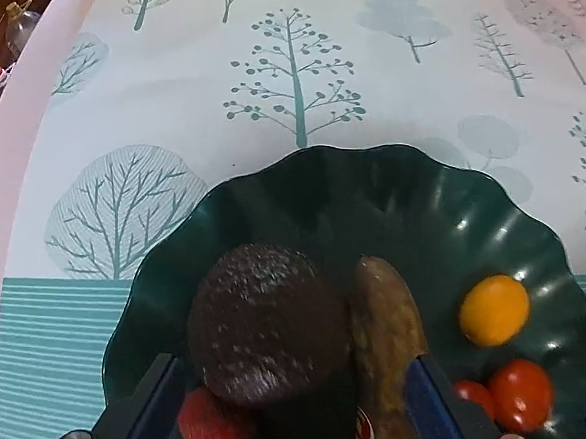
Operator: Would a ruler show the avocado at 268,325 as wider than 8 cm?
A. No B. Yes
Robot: A
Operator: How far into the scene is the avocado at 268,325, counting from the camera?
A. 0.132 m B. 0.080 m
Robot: A
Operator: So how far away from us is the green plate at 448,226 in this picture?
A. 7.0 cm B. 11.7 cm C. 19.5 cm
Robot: C
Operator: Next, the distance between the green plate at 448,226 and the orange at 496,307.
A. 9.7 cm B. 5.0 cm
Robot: B
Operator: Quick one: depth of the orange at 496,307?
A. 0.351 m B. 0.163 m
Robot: B
